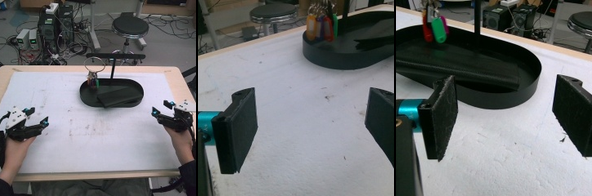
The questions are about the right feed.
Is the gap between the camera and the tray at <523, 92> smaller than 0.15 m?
No
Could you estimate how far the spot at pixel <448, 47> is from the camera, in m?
0.365 m
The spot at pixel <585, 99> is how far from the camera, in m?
0.081 m
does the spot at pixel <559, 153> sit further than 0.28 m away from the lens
No
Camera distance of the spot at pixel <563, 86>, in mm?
101 mm
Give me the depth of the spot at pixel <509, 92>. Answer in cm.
22.5 cm
